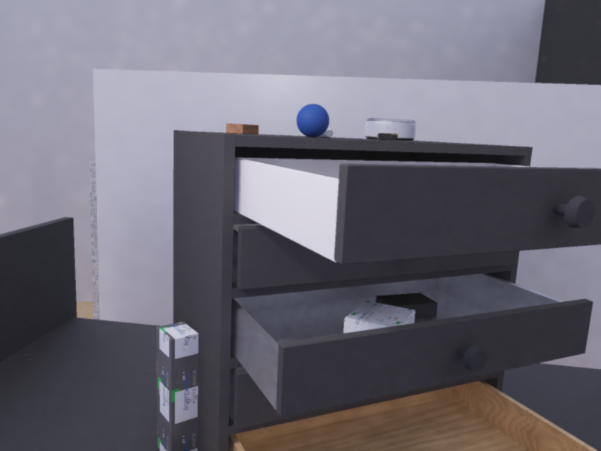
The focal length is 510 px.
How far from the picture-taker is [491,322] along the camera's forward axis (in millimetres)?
581

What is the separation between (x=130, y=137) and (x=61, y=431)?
2.420 feet

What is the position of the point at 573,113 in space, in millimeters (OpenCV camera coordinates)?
(602, -246, 1122)

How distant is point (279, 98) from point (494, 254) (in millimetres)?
665

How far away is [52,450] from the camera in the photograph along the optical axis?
0.717 m

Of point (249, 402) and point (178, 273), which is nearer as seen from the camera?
point (249, 402)

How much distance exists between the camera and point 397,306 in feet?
2.440

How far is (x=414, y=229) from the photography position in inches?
15.29

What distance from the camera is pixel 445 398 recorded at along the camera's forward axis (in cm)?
88.3

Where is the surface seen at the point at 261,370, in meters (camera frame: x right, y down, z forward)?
(-0.041, 0.152, 0.534)

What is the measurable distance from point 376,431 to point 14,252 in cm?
75.1

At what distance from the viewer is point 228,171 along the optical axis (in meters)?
0.562

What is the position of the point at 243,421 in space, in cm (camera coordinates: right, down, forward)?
(-6.9, 23.7, 61.5)

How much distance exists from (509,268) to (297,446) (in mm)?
413

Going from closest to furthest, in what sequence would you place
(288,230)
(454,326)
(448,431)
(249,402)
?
(288,230) → (454,326) → (249,402) → (448,431)

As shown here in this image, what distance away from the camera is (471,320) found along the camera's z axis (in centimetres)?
56.7

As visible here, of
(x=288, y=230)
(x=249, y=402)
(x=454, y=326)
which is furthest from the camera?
(x=249, y=402)

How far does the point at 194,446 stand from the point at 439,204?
1.718 feet

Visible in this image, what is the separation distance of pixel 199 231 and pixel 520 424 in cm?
54.8

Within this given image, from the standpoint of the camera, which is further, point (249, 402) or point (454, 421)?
point (454, 421)

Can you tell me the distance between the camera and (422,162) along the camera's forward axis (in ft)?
2.383

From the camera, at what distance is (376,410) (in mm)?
822
